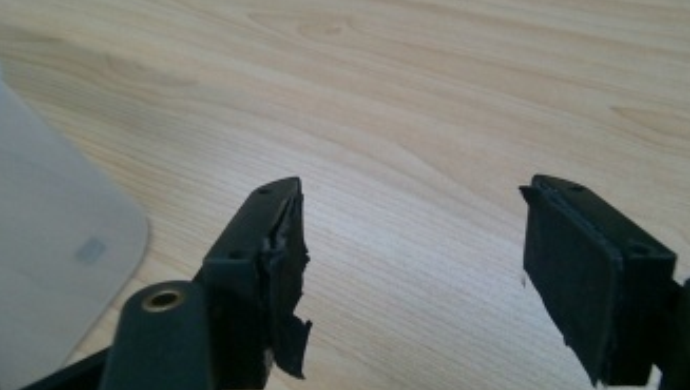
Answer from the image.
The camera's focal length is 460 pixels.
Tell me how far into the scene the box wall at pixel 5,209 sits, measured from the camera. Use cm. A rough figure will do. 15 centimetres
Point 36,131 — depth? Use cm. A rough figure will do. 15 centimetres
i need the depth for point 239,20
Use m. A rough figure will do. 0.29 metres
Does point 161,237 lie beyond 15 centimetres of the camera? yep
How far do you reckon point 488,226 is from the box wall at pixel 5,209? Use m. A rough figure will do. 0.17 metres
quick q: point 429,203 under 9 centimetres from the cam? nope
